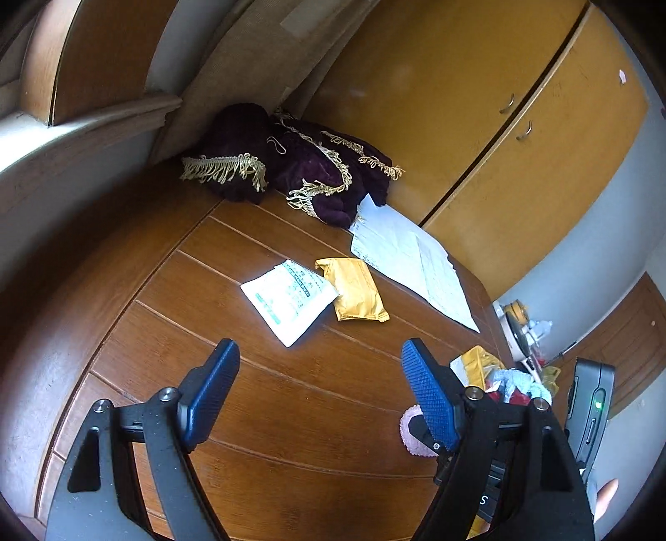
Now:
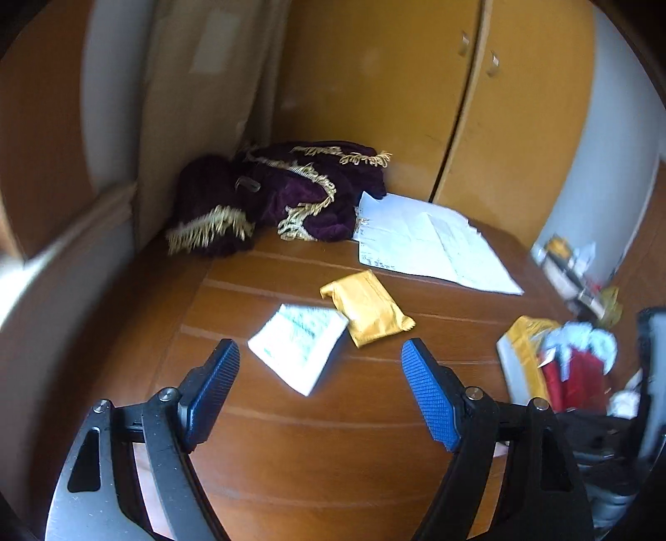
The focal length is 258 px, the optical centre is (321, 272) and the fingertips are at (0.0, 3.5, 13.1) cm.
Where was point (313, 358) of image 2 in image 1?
[303, 316]
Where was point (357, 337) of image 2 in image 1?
[340, 311]
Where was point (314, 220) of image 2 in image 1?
[324, 200]
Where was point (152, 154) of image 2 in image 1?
[210, 80]
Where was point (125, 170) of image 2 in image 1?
[174, 83]
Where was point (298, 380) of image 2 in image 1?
[284, 332]
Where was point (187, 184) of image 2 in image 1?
[224, 122]
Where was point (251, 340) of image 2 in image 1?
[245, 284]
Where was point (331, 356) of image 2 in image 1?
[316, 320]
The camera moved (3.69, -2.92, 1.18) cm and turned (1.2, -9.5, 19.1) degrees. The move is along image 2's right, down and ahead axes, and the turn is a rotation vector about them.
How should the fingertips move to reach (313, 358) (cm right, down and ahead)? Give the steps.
Same point in image 1: (303, 316)
Lens distortion: small
Without the rotation = (303, 316) rotated by (-1.2, 9.5, -19.1) degrees = (362, 318)
Shift in x = 362 - 313 = 49 px
Pixels from centre = 362 - 321 = 41 px
Depth = (focal length * move right - pixels from centre * move ahead) / shift = (258 * 3.69 - 41 * 1.18) / 49 = (952.02 - 48.38) / 49 = 903.64 / 49 = 18.4 cm
Right of the camera: about -0.5 cm
Down from the camera: about 6.4 cm
Offset = (right, down, depth) - fingertips = (-0.5, 6.4, 18.4) - (0.0, 3.5, 13.1) = (-0.5, 2.9, 5.3) cm
Would the fingertips close on that exact spot? no
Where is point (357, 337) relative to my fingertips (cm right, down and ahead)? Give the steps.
Same point in image 1: (340, 311)
Lens distortion: small
Without the rotation = (340, 311) rotated by (-1.2, 9.5, -19.1) degrees = (396, 302)
Shift in x = 396 - 357 = 39 px
Pixels from centre = 396 - 321 = 75 px
Depth = (focal length * move right - pixels from centre * move ahead) / shift = (258 * 3.69 - 75 * 1.18) / 39 = (952.02 - 88.5) / 39 = 863.52 / 39 = 22.1 cm
Right of the camera = (x - centre x) * depth / focal length = (357 - 321) * 22.1 / 258 = 3.1 cm
Down from the camera = (y - centre y) * depth / focal length = (337 - 272) * 22.1 / 258 = 5.6 cm
Offset = (right, down, depth) - fingertips = (3.1, 5.6, 22.1) - (0.0, 3.5, 13.1) = (3.1, 2.1, 9.0) cm
Would the fingertips close on that exact spot? no
